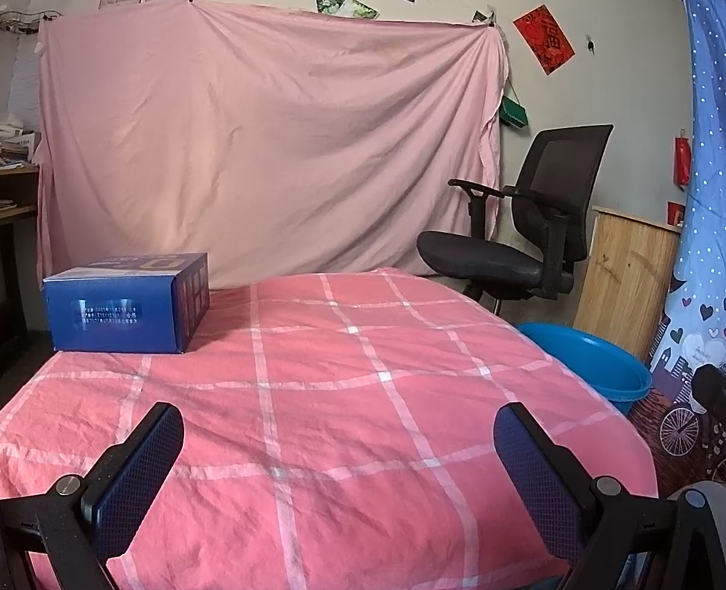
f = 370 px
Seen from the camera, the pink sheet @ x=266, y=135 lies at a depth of 122.4 cm.
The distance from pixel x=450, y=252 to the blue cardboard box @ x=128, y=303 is 88.8 cm.
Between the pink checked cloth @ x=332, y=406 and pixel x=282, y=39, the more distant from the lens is pixel x=282, y=39.
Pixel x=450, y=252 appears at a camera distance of 103.0 cm.
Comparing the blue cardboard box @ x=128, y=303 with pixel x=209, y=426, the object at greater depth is the blue cardboard box @ x=128, y=303.
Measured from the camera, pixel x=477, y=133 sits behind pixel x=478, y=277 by 45.4 cm.
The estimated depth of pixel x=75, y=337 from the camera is 27.2 cm.
